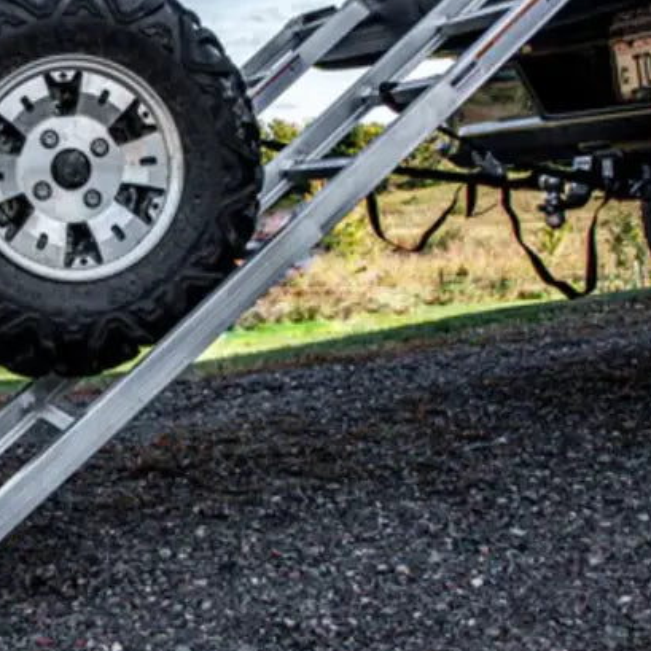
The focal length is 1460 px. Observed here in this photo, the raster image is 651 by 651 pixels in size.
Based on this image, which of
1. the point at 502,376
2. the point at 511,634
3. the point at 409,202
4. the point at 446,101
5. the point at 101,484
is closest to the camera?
the point at 511,634

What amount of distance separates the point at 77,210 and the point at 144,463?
78.0 inches

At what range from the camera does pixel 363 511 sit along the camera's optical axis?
4365mm

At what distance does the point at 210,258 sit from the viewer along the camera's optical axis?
3.67 meters

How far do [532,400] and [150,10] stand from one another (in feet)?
9.63

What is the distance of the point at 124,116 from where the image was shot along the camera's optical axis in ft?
11.7

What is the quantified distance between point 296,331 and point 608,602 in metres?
7.52

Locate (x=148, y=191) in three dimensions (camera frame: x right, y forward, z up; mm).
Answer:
(-439, 3618, 333)

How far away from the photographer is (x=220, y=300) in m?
3.76

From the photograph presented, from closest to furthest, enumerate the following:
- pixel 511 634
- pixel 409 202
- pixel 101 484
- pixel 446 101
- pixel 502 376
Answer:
pixel 511 634, pixel 446 101, pixel 101 484, pixel 502 376, pixel 409 202

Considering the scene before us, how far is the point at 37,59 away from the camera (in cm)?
349

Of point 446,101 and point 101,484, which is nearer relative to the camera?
point 446,101

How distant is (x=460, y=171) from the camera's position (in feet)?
24.6

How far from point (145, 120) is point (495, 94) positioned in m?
3.02

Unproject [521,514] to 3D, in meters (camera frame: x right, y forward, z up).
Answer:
(0.56, 4.27, -0.54)

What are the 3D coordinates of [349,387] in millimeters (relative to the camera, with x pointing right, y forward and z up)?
(111, 6988, -293)

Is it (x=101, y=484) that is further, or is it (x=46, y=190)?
(x=101, y=484)

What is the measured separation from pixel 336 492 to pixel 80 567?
3.13ft

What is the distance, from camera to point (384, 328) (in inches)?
411

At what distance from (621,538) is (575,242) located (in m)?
8.89

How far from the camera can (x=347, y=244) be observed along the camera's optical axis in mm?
12594

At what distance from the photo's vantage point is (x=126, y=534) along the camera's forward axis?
4292 millimetres
